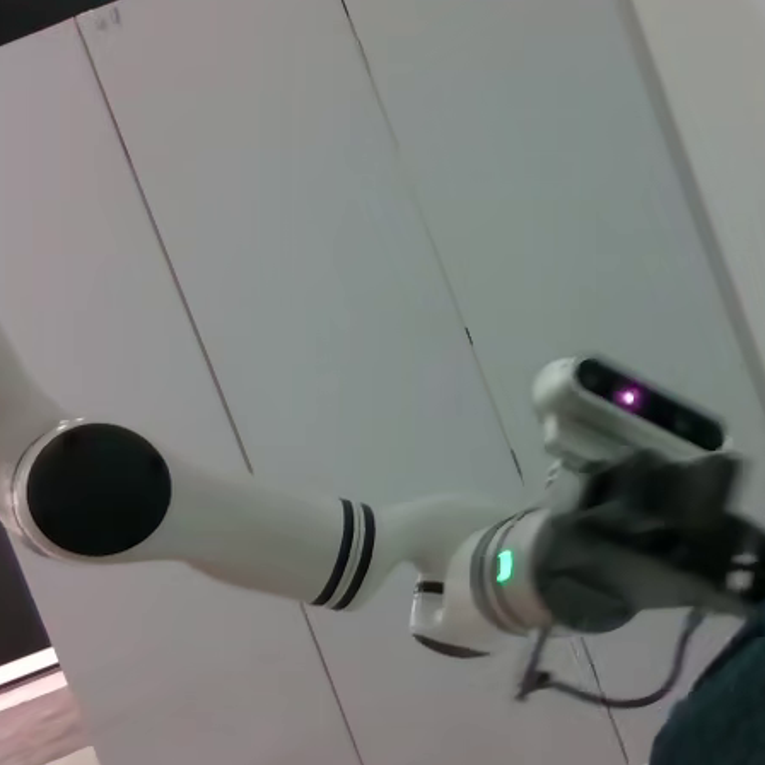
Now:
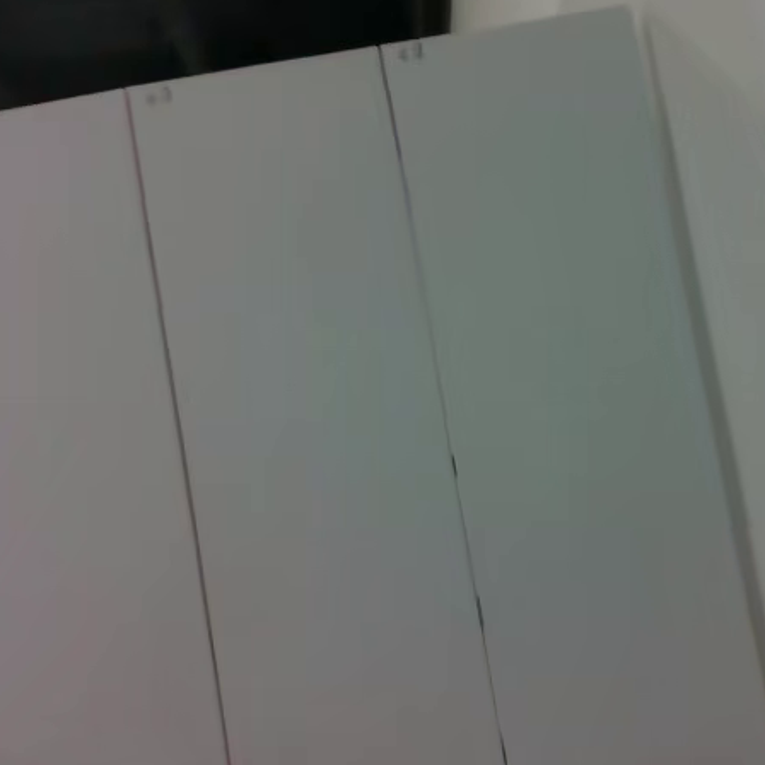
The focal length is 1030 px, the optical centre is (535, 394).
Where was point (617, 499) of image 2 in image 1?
[628, 324]
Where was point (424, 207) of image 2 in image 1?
[394, 73]
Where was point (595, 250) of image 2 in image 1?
[567, 86]
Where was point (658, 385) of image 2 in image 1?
[649, 208]
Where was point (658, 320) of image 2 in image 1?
[639, 145]
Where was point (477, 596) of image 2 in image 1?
[513, 436]
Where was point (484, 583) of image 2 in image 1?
[517, 423]
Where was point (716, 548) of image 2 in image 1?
[727, 353]
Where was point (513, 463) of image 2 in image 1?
[525, 308]
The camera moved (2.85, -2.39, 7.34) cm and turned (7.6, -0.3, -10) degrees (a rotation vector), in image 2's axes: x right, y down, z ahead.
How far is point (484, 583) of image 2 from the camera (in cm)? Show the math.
In image 1: (517, 423)
Lens distortion: small
Corrected for the turn = (517, 423) rotated by (-7.6, 0.3, 10) degrees = (505, 557)
Parallax in y = 557 - 583 = -26 px
Pixels from centre = 557 - 394 = 163 px
Depth = (focal length * move down - pixels from centre * move ahead) / parallax = (1030 * (-2.39) - 163 * 7.34) / (-26) = (-2461.7 - 1196.42) / (-26) = -3658.12 / (-26) = 140.7 cm
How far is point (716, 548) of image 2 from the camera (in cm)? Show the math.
In image 1: (727, 353)
Lens distortion: small
Corrected for the turn = (727, 353) rotated by (-7.6, 0.3, 10) degrees = (726, 524)
Parallax in y = 524 - 548 = -24 px
Pixels from centre = 524 - 394 = 130 px
Depth = (focal length * move down - pixels from centre * move ahead) / parallax = (1030 * (-2.39) - 130 * 7.34) / (-24) = (-2461.7 - 954.2) / (-24) = -3415.9 / (-24) = 142.3 cm
